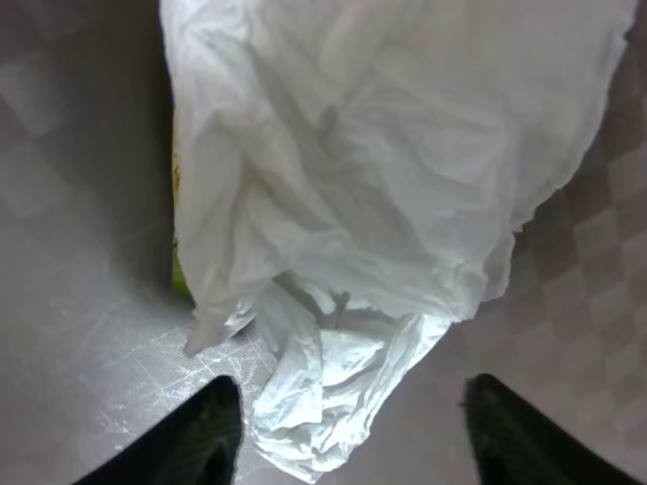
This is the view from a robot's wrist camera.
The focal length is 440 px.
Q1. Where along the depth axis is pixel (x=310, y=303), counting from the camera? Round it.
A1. The depth is 8 centimeters.

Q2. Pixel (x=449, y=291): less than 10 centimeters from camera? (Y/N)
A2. Y

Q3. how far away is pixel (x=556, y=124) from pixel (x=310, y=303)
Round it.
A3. Looks like 5 centimeters.

